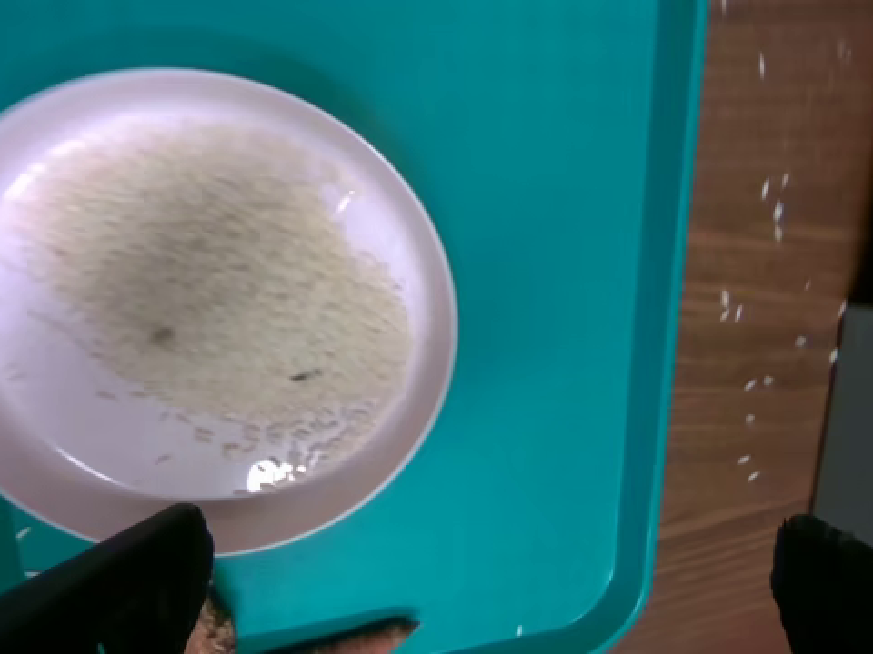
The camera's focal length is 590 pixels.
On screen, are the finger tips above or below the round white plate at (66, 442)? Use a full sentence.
The finger tips appear below the round white plate at (66, 442) in the photo.
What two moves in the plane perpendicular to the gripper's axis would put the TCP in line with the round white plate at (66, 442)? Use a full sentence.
To center the round white plate at (66, 442) on the tool axis, the gripper moves 16.5cm to the left and 6.7cm down.
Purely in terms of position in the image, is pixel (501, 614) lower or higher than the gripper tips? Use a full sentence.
Pixel (501, 614) is lower in the image.
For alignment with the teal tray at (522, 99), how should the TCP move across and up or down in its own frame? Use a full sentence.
To line the gripper up with the teal tray at (522, 99) in its own frame, it should move 1.2cm to the right and 5.0cm up.
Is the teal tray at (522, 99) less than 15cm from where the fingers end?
No
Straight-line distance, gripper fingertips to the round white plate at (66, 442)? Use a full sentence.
The gap from the gripper tips to the round white plate at (66, 442) is around 21.1cm.
